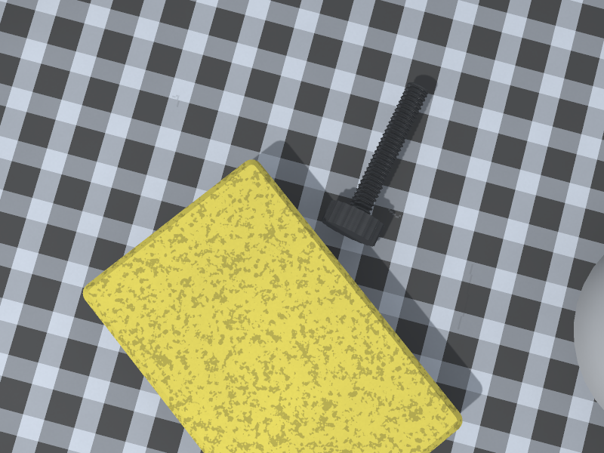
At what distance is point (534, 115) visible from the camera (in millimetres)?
391

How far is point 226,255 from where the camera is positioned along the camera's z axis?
35.6 cm

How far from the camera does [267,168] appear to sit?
387mm

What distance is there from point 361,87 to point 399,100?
0.057ft

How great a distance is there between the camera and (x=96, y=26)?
15.39 inches

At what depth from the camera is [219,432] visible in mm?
350

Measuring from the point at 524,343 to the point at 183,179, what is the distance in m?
0.13

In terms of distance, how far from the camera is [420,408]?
0.35 m

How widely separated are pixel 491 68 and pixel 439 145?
0.03 meters

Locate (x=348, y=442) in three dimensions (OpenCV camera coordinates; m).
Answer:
(0.014, 0.065, 0.350)

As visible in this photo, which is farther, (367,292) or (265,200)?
(367,292)

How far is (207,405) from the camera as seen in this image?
1.150ft

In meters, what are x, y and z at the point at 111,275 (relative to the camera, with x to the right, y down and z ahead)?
(-0.059, 0.015, 0.355)

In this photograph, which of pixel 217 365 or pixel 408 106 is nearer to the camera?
pixel 217 365

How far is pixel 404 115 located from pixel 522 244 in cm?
5.9

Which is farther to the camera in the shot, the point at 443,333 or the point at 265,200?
the point at 443,333

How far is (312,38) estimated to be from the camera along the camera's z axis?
0.39 meters
